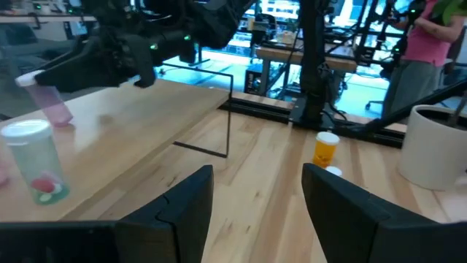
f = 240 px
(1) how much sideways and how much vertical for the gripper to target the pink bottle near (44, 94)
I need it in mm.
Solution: It needs 227mm to the left and 7mm up.
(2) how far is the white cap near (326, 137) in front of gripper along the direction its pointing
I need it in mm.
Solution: 369mm or so.
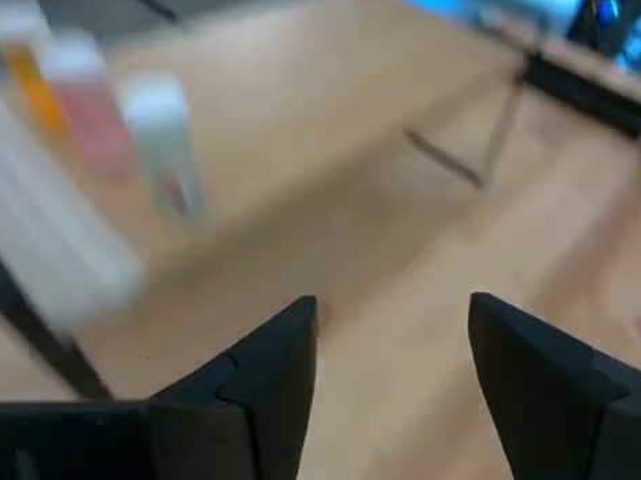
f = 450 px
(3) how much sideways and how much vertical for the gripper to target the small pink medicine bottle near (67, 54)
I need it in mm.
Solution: It needs 136mm to the left and 65mm up.
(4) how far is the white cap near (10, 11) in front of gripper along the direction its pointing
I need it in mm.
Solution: 143mm or so.
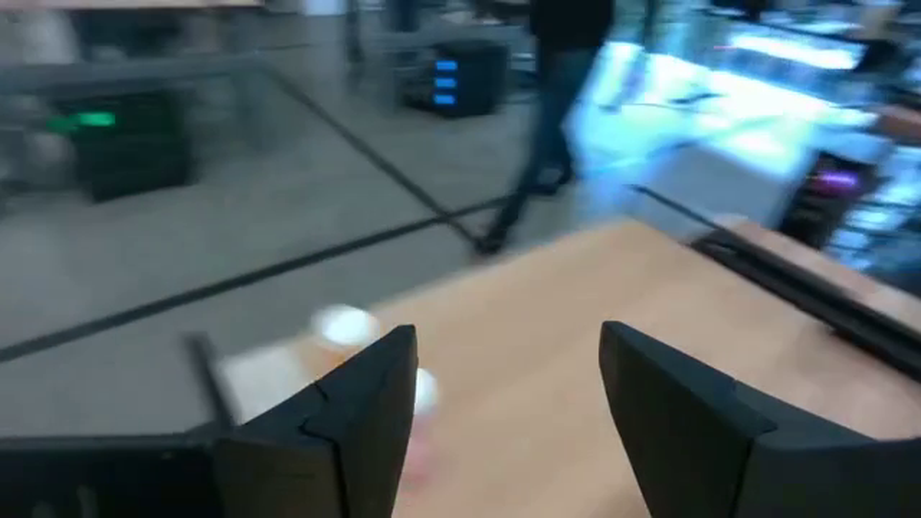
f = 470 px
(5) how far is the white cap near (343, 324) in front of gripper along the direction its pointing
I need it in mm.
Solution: 119mm or so.
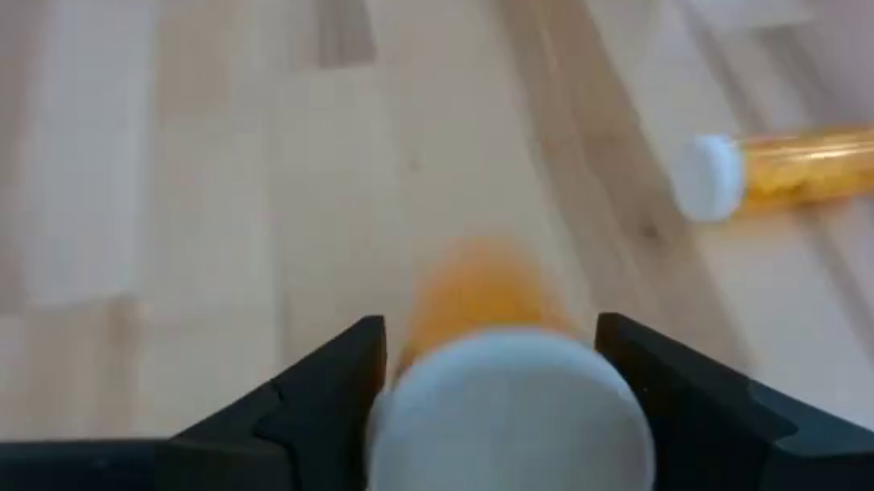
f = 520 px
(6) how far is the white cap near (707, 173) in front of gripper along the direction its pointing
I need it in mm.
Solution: 53mm or so.
